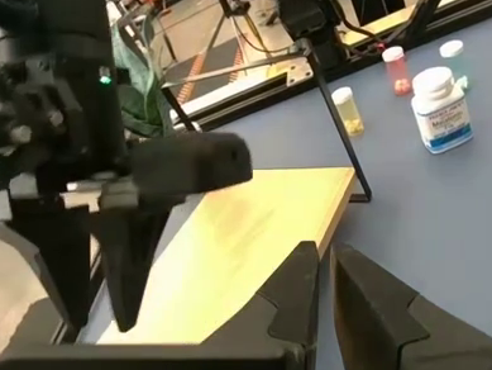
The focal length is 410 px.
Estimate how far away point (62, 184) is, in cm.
20.5
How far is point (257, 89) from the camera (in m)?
0.772
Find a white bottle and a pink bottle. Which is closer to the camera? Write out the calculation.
White bottle: pixel (439, 100), depth ≈ 41.6 cm
Pink bottle: pixel (393, 52), depth ≈ 54.3 cm
Depths: 41.6 < 54.3
Answer: white bottle
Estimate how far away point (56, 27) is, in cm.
19.7
